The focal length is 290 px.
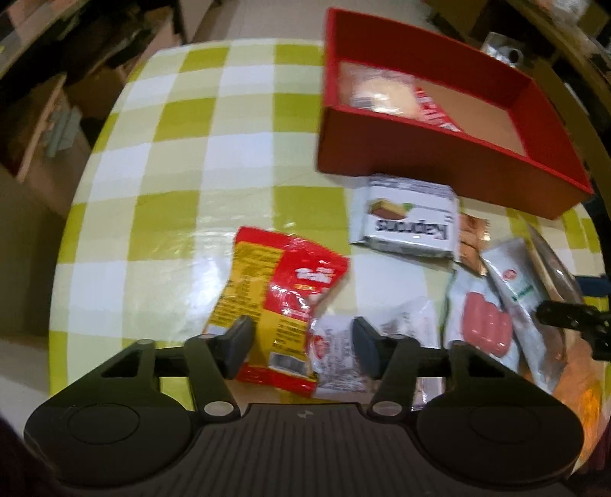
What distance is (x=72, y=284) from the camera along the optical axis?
0.551 ft

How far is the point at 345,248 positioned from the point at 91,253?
196mm

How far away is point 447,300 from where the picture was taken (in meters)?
0.19

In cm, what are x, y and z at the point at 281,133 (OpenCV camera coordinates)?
(-2.0, -10.6, 22.4)

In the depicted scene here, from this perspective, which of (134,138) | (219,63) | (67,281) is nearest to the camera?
(67,281)

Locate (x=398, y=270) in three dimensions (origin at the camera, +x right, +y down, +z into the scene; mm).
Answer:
(67, 9, 195)

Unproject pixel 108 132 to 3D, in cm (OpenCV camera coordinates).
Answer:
(-19.6, -12.6, 21.5)

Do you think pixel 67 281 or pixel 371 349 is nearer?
pixel 371 349

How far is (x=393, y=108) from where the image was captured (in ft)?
0.62

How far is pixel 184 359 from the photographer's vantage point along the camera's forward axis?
8.5 cm

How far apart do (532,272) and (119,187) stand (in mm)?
350

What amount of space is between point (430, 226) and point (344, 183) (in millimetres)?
73

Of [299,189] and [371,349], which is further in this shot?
[299,189]

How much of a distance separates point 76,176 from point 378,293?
1.262 ft

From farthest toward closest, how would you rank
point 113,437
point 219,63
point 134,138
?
point 219,63
point 134,138
point 113,437

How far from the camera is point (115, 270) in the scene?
17.6 centimetres

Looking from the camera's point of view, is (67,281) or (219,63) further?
(219,63)

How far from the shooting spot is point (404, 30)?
0.721ft

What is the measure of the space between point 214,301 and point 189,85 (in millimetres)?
225

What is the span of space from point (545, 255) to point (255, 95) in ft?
0.94

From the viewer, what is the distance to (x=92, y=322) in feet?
0.53

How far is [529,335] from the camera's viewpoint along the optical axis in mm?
165

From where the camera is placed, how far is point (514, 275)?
0.18m
